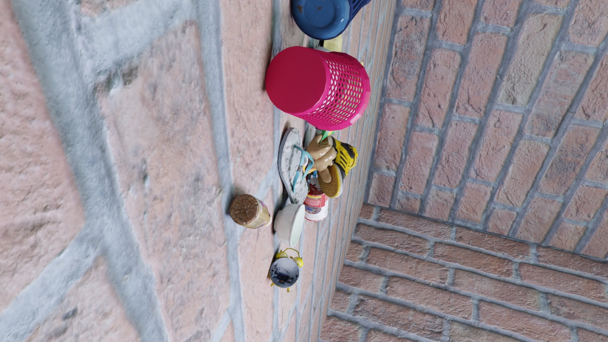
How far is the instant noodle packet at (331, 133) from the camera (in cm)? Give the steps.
Edge pixels: (364, 63), (318, 142)
True span across the line of sight ≈ 26.4 cm
Apparent span = √((364 − 318)² + (142 − 63)²) = 91 px
Focal length ≈ 440 px
Depth = focal length × true span / apparent span = 440 × 26.4 / 91 = 127.6 cm
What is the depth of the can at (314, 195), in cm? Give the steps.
Edge pixels: (316, 177), (314, 221)
True span across the line of sight ≈ 14.2 cm
Apparent span = √((316 − 314)² + (221 − 177)²) = 44 px
Depth = focal length × true span / apparent span = 440 × 14.2 / 44 = 142.0 cm
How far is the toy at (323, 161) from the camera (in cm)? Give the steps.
Edge pixels: (331, 137), (322, 180)
True span across the line of sight ≈ 13.0 cm
Apparent span = √((331 − 322)² + (180 − 137)²) = 44 px
Depth = focal length × true span / apparent span = 440 × 13.0 / 44 = 130.0 cm
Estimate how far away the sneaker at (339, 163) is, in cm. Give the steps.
Edge pixels: (344, 143), (330, 197)
True span across the line of sight ≈ 17.8 cm
Apparent span = √((344 − 330)² + (197 − 143)²) = 56 px
Depth = focal length × true span / apparent span = 440 × 17.8 / 56 = 139.9 cm
